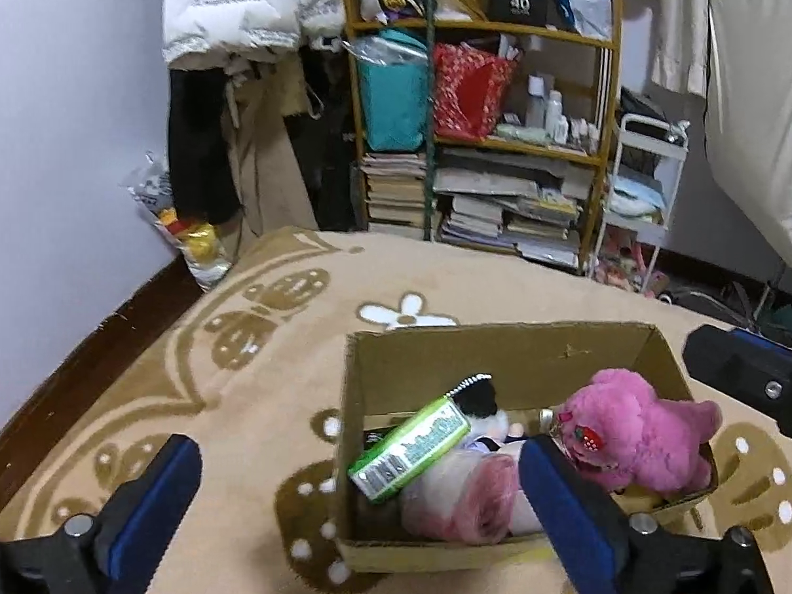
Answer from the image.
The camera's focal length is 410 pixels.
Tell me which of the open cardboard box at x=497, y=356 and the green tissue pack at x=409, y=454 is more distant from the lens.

The open cardboard box is deeper.

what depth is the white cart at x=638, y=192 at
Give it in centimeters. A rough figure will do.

Approximately 85 centimeters.

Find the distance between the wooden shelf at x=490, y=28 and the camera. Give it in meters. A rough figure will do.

It's roughly 0.74 meters from the lens.

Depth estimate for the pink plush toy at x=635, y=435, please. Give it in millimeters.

It's about 181 millimeters away.

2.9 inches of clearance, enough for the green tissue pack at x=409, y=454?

yes

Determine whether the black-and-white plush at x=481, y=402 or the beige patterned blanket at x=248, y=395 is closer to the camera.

I'd say the black-and-white plush.

